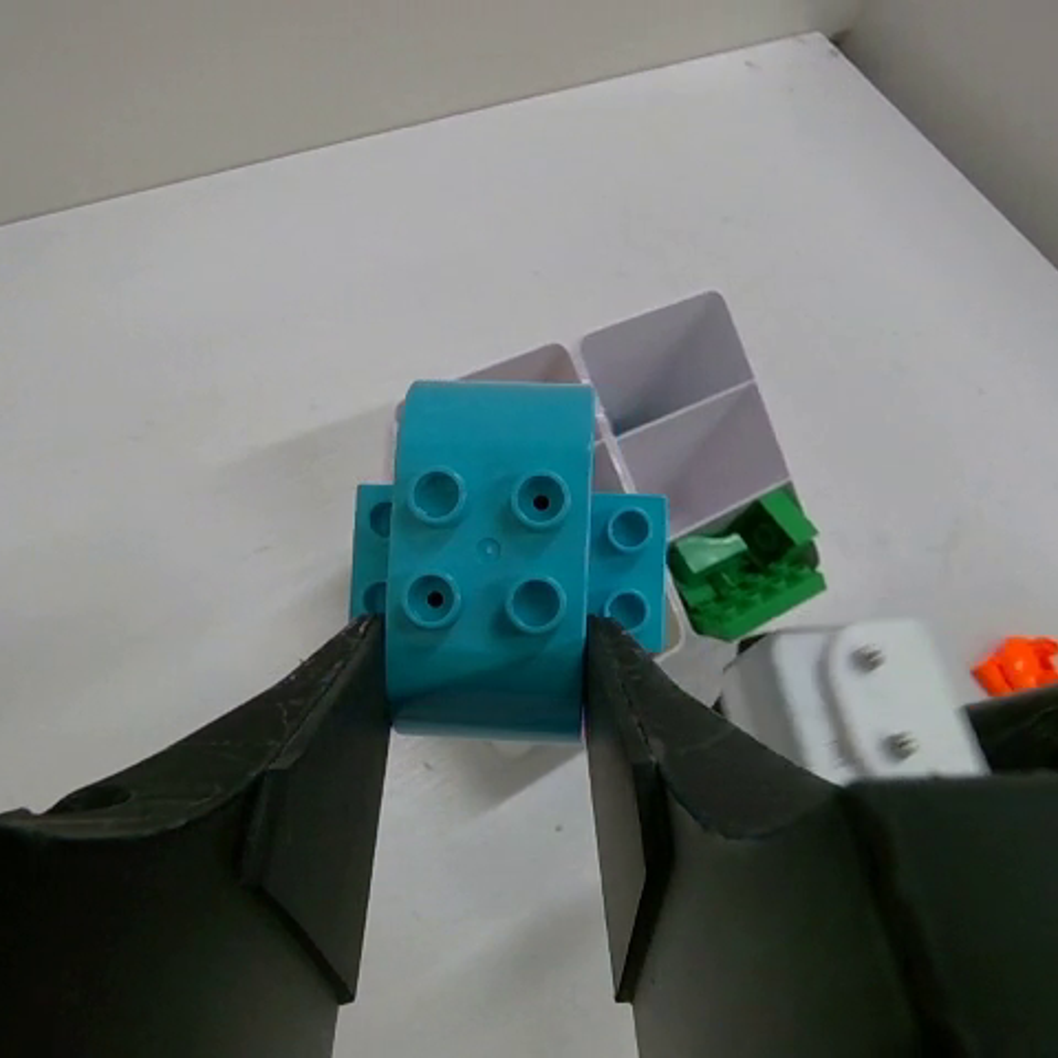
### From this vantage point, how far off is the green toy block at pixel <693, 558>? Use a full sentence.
The range from the camera to the green toy block at pixel <693, 558> is 42.2 centimeters.

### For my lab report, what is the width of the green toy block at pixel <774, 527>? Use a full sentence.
The estimated width of the green toy block at pixel <774, 527> is 3.1 centimeters.

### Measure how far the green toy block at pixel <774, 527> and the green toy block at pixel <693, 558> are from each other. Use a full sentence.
The straight-line distance between the green toy block at pixel <774, 527> and the green toy block at pixel <693, 558> is 5.2 centimeters.

